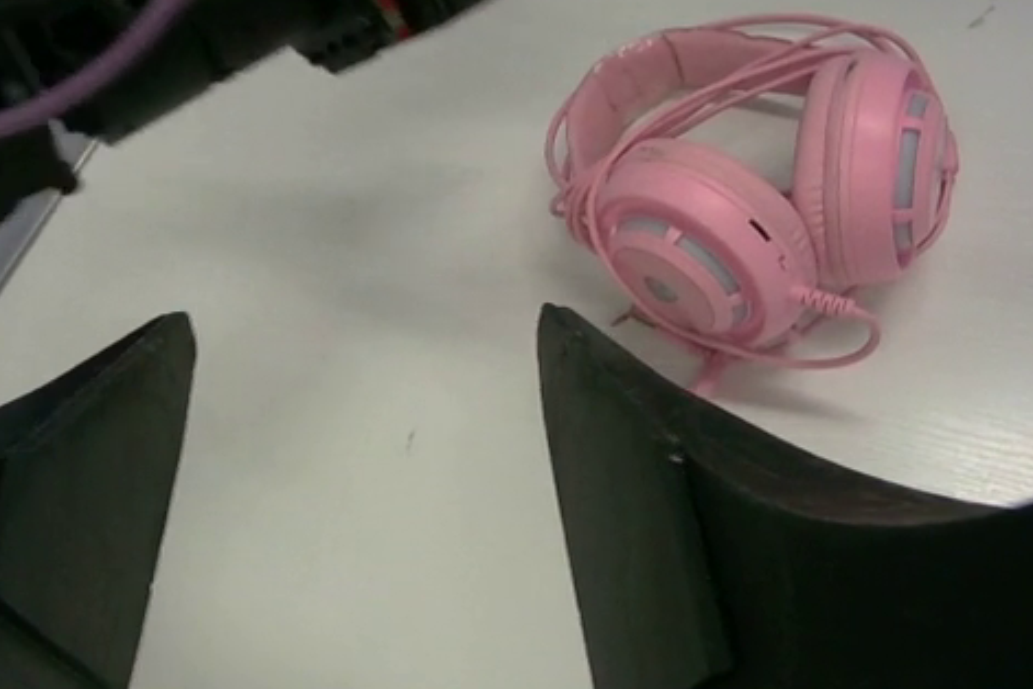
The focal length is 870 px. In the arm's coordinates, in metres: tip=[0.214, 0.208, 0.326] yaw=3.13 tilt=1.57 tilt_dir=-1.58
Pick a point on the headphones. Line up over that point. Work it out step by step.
Headphones: at (729, 266)
Going straight down, the gripper lands at: (716, 679)
Error right in the picture ≈ 0.055 m
Error up in the picture ≈ 0.131 m
Picture right, in the arm's axes = (cos(yaw), sin(yaw)) = (cos(3.13), sin(3.13)) = (-1.000, 0.012)
Picture up, in the arm's axes = (-sin(yaw), cos(yaw)) = (-0.012, -1.000)
Move = error right × picture right + error up × picture up = 0.055 × (-1.000, 0.012) + 0.131 × (-0.012, -1.000) = (-0.057, -0.130) m
New position = tip + move = (0.214, 0.208) + (-0.057, -0.130) = (0.157, 0.078) m
Distance to move = √((-0.057)² + (-0.130)²) = 0.142 m
Lined up already (within 0.02 m)? 0.142 ≥ 0.02, so no
